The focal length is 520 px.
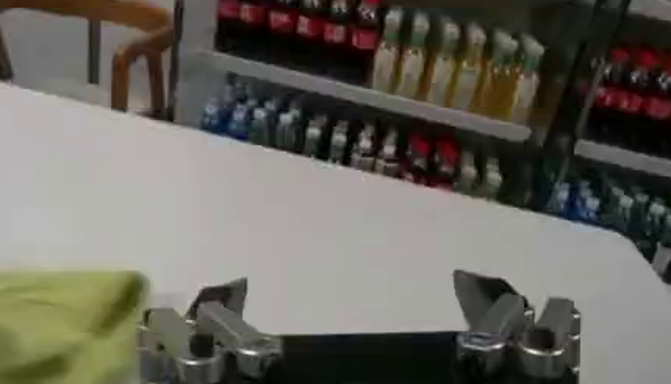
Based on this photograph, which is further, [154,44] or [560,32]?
[154,44]

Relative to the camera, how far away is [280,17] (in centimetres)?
131.1

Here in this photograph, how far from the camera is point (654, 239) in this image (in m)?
1.368

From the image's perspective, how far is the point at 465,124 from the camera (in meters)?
1.311

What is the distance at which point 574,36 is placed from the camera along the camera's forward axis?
3.815 feet

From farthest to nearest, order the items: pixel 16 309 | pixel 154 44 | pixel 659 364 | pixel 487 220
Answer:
pixel 154 44
pixel 487 220
pixel 659 364
pixel 16 309

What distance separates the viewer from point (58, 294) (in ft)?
1.140

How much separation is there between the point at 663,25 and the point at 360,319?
4.897 feet

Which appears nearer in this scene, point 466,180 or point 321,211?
point 321,211

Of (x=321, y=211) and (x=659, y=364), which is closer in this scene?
(x=659, y=364)

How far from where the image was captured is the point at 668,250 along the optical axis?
1357 mm

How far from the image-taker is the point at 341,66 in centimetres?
136.8

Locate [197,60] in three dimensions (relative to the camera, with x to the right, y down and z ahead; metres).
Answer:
(-0.358, -0.343, 1.341)

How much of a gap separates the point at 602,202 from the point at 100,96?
1588 millimetres

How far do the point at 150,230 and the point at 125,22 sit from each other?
1.452 meters

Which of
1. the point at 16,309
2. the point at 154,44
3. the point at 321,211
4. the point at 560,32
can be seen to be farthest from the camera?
the point at 154,44

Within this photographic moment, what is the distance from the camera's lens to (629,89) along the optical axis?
125.9cm

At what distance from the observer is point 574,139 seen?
121.3 cm

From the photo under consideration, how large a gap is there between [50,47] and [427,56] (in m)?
1.567

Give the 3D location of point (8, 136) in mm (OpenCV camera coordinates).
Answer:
(-348, -59, 550)

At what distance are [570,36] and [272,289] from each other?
1.082 meters

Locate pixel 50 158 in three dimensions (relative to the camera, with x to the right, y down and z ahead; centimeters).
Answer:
(-28.9, -3.4, 52.5)

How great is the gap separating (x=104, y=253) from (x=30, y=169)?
0.541 feet
